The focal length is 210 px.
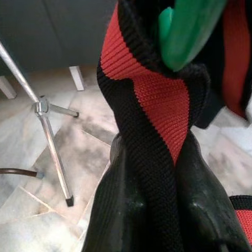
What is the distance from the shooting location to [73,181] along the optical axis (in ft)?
2.775

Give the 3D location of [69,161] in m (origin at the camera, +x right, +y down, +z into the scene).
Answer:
(-0.234, 0.146, 0.905)

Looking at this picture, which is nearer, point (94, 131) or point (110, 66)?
point (110, 66)

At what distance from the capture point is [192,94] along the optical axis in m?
0.059

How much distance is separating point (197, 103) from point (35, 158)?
97.8 cm

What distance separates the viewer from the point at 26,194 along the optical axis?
83.9cm

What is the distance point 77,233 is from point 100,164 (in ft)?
0.851

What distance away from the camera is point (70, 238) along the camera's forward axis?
0.721m

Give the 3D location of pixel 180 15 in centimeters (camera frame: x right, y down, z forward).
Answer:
(1.4, -2.8, 5.2)

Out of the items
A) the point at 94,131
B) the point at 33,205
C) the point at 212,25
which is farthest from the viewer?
the point at 94,131

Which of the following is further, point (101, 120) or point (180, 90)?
point (101, 120)

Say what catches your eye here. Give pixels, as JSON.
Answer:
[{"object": "green hanger", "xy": [190, 29]}]

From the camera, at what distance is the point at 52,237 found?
0.729m

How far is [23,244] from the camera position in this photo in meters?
0.729

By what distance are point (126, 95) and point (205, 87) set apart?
0.023 metres

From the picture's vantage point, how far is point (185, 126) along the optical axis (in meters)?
0.061

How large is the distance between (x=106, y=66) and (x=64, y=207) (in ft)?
2.680

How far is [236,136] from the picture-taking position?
0.879 meters
